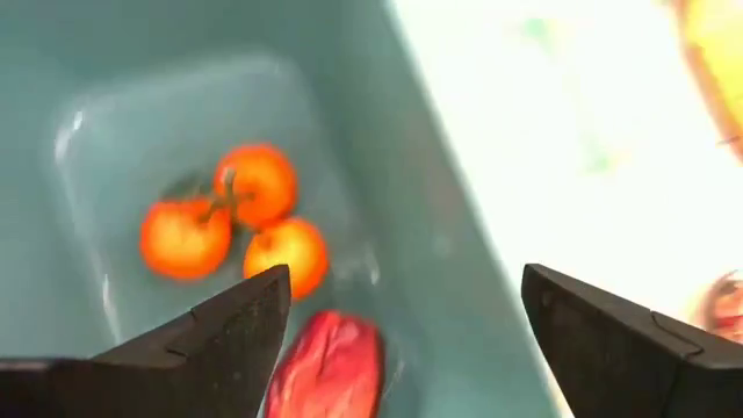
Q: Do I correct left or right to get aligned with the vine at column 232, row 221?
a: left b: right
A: a
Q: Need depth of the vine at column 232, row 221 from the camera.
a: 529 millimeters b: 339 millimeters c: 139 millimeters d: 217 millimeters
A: d
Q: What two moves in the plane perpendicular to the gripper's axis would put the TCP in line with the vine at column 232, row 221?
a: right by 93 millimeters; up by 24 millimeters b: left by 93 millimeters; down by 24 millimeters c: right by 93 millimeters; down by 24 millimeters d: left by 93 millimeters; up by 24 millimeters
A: b
